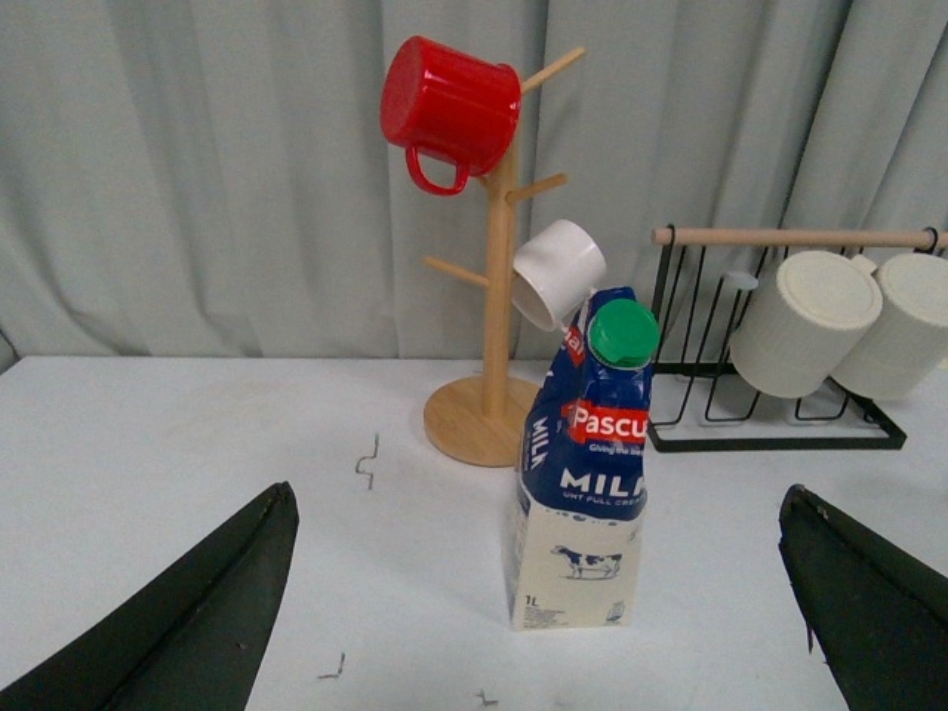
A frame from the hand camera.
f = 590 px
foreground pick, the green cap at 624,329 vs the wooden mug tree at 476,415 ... The green cap.
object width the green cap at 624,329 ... 0.029 m.
